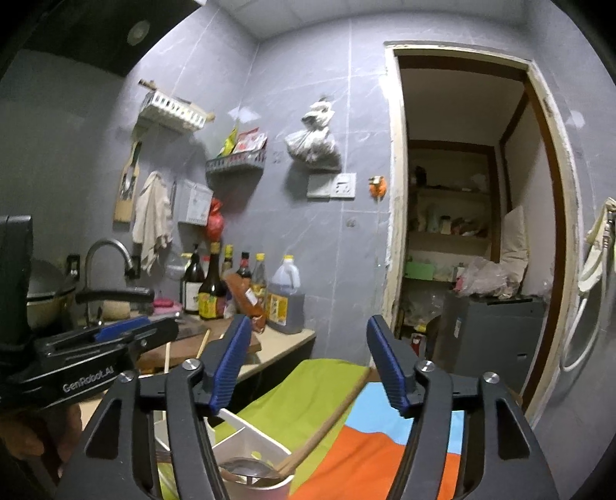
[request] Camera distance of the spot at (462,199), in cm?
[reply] 166.3cm.
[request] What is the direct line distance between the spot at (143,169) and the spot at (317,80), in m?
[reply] 0.796m.
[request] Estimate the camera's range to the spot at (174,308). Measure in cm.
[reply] 77.9cm.
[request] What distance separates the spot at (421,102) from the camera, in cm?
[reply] 136.7cm.
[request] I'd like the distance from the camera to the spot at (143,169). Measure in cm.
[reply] 65.8cm.
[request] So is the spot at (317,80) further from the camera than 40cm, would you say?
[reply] Yep.
